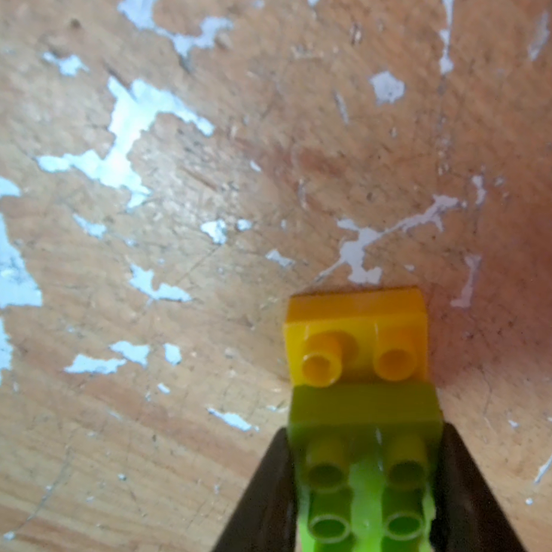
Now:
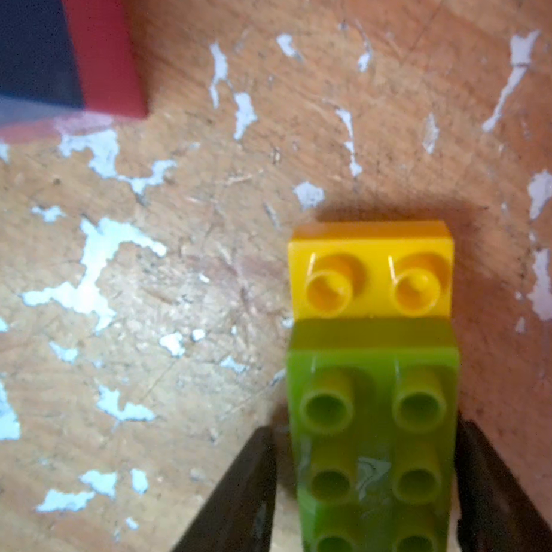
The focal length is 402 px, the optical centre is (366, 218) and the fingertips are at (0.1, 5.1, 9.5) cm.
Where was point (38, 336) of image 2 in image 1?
[59, 206]
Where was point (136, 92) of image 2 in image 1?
out of view
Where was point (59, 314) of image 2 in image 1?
[83, 185]
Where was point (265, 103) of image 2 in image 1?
out of view
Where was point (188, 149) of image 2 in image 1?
[249, 8]
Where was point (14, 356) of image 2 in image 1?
[30, 224]
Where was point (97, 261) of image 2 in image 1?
[128, 131]
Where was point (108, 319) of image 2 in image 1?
[142, 197]
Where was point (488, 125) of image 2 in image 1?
out of view
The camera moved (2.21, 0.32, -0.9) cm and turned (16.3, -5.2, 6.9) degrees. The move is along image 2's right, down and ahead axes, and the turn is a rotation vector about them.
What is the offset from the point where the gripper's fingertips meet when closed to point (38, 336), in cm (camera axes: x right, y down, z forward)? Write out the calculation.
Match in image 1: (59, 206)
Lens distortion: small
Corrected for the turn = (59, 206) rotated by (-16.3, 5.2, -6.9) degrees = (109, 354)
Shift in x = 109 - 38 = 71 px
Pixels from centre = 109 - 366 = -257 px
Depth = (focal length · move right - pixels from centre · move ahead) / shift = (402 · 2.21 - (-257) · (-0.9)) / 71 = (888.42 - 231.3) / 71 = 657.12 / 71 = 9.3 cm
Right of the camera = (x - centre x) · depth / focal length = (38 - 366) · 9.3 / 402 = -7.6 cm
Down from the camera = (y - centre y) · depth / focal length = (336 - 218) · 9.3 / 402 = 2.7 cm
From the fingertips = (right, down, depth) - fingertips = (-7.6, 2.7, 9.3) - (0.1, 5.1, 9.5) = (-7.7, -2.4, -0.2) cm
If I closed now, would that point be between the fingertips? no
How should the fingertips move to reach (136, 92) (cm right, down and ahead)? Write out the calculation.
Match in image 1: out of view, so can't triangulate
Estimated depth ≈ 8.4 cm
Right of the camera ≈ -4.8 cm
Down from the camera ≈ -2.4 cm
From the fingertips = (right, down, depth) - fingertips = (-4.8, -2.4, 8.4) - (0.1, 5.1, 9.5) = (-4.9, -7.5, -1.1) cm
If I closed now, would that point be between the fingertips? no
